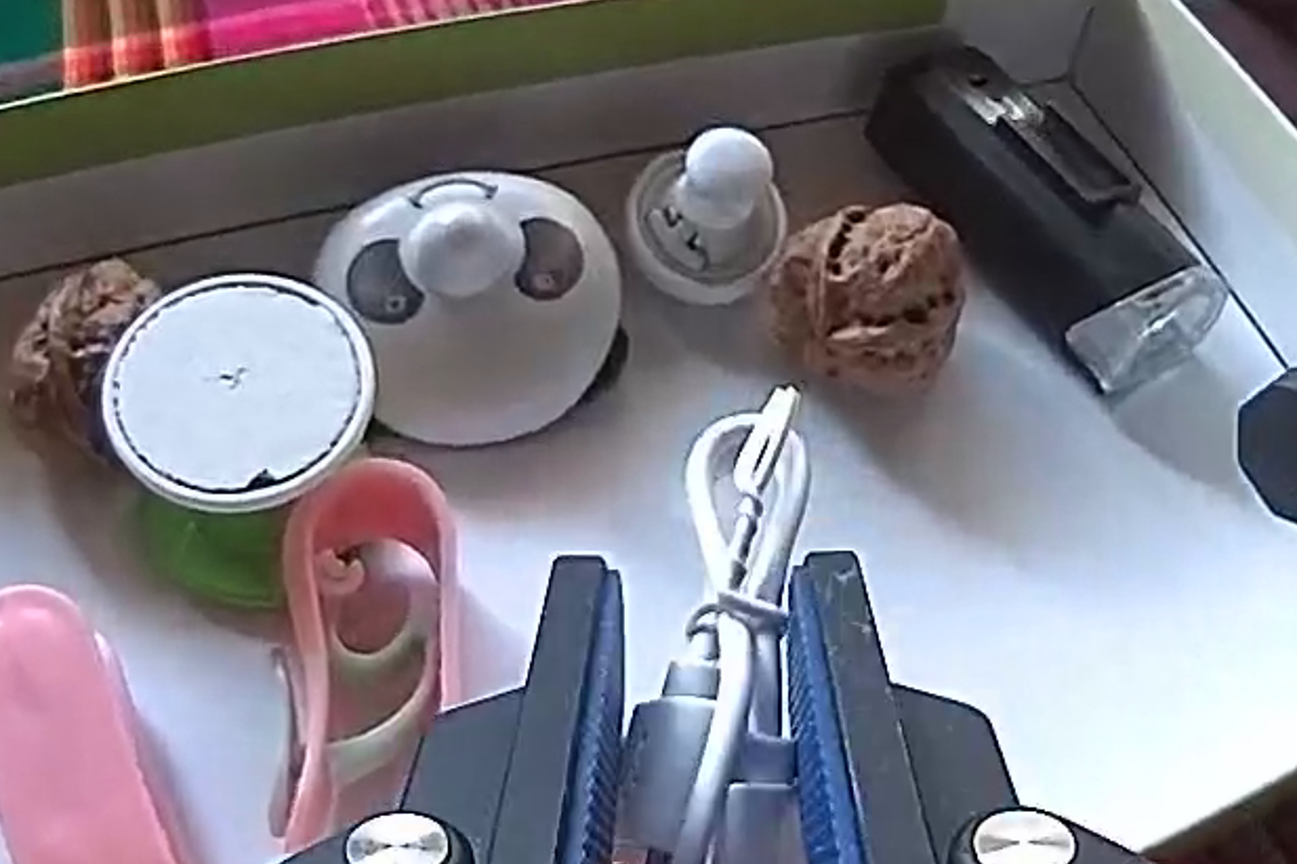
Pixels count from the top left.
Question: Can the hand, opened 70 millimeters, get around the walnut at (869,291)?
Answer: yes

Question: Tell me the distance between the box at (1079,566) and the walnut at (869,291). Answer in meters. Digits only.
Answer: 0.05

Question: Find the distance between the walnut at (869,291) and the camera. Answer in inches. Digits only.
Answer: 7

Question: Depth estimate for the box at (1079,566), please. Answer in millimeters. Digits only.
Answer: 182

